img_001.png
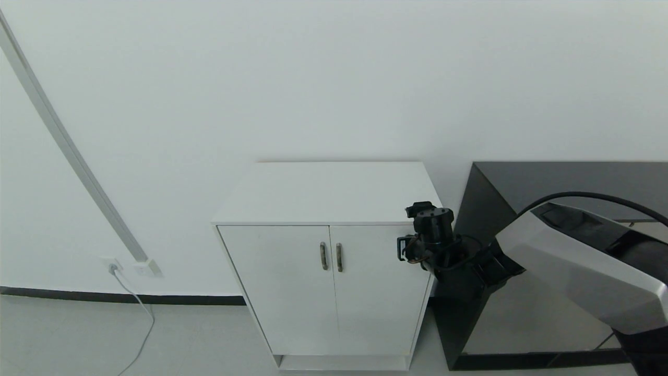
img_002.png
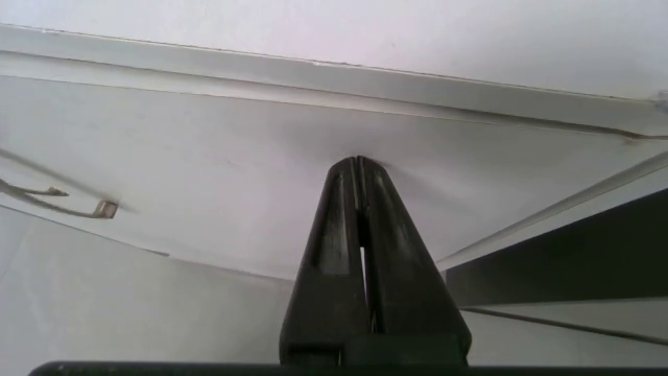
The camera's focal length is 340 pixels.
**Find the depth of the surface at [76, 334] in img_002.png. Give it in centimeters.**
Maybe 75.5 cm.

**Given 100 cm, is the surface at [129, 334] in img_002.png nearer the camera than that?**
yes

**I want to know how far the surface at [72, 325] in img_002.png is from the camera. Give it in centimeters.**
76.2 cm or so.

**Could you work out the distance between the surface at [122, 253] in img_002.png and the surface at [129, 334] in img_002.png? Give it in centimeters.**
Around 17.9 cm, point to point.

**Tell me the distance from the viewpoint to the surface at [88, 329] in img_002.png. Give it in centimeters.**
74.8 cm or so.

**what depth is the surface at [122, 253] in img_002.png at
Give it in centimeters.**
The depth is 79.5 cm.

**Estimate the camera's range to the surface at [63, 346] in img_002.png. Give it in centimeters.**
73.9 cm.

